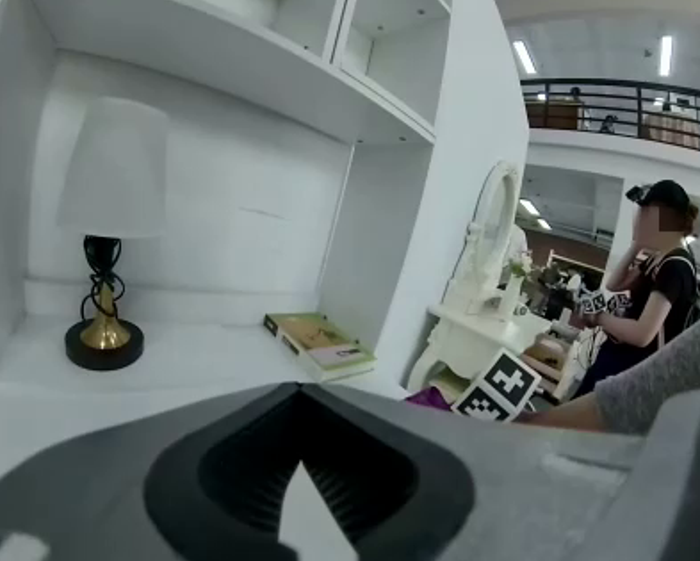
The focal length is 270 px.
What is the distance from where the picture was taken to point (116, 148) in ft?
0.712

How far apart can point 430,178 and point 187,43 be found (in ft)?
1.627

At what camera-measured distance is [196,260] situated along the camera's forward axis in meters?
0.505

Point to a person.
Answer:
(649, 291)

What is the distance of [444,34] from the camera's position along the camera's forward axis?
1.462 ft

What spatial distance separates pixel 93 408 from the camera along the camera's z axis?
240 mm

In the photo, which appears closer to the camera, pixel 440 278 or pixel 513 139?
pixel 440 278

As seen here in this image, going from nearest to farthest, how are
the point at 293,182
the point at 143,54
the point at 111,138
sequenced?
the point at 111,138 → the point at 143,54 → the point at 293,182

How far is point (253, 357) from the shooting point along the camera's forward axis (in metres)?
0.507

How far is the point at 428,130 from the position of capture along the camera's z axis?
0.487 meters

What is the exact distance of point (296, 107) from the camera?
45.9cm

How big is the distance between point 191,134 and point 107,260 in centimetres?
28.7

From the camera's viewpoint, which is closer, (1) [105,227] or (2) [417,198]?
(1) [105,227]

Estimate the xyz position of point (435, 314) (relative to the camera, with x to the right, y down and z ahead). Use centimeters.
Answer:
(41.1, 16.4, 130.3)

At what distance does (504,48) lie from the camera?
1.148 m

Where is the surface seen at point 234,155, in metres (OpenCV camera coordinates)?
(-0.234, -0.258, 0.481)

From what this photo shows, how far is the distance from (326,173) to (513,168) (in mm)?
1362

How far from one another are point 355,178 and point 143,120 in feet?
1.683
